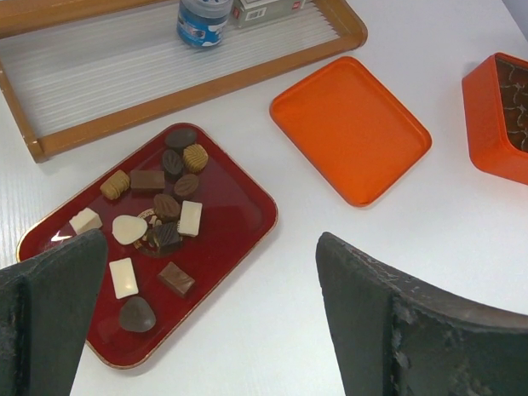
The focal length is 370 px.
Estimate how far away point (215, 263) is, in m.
0.395
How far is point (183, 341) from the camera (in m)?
0.363
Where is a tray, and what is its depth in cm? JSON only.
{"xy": [239, 217], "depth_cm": 42.1}
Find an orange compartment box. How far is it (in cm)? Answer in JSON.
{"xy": [525, 101], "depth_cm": 54.6}
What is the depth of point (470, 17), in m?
0.672
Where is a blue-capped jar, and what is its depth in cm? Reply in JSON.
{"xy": [211, 20], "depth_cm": 44.8}
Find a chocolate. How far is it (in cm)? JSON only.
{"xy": [176, 280], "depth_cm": 36.7}
